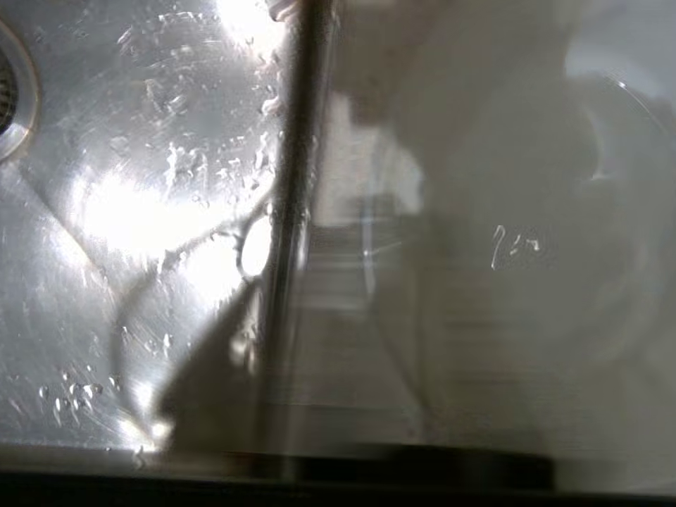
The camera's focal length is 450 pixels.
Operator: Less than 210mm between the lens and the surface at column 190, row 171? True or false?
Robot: False.
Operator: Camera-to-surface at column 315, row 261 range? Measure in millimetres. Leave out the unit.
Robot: 346
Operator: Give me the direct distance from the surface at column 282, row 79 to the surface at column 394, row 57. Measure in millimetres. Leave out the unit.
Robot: 85
